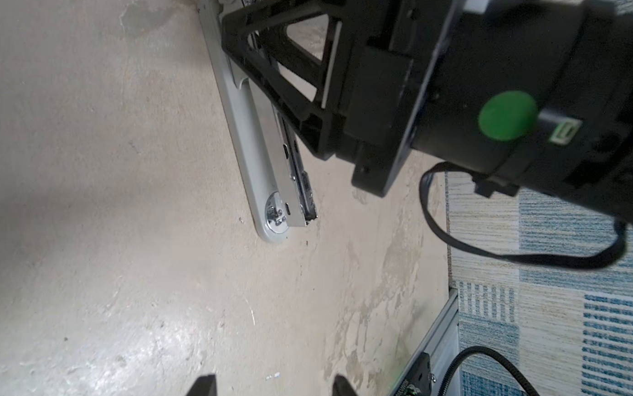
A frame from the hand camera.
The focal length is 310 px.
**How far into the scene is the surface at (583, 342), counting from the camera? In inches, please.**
22.7 inches

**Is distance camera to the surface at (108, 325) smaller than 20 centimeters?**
yes

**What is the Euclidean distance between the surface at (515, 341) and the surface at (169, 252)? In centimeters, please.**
69.7 centimeters

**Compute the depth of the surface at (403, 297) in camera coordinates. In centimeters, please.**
43.7 centimeters

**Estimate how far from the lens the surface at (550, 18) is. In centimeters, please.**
10.9 centimeters

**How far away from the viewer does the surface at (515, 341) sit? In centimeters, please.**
63.3 centimeters

